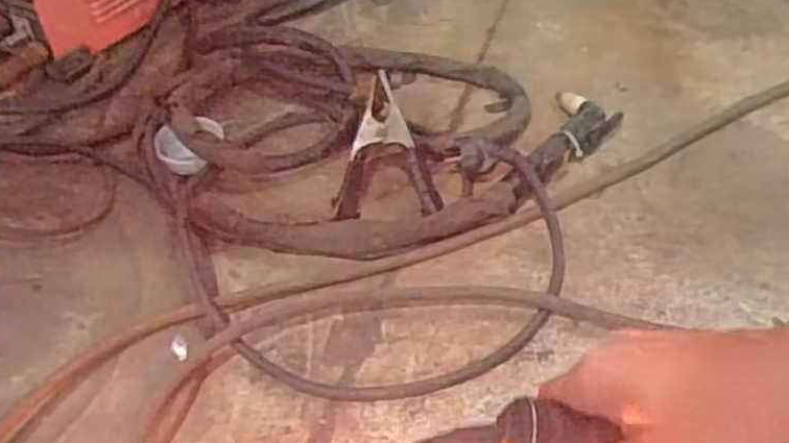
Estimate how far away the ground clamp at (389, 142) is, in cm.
75.0
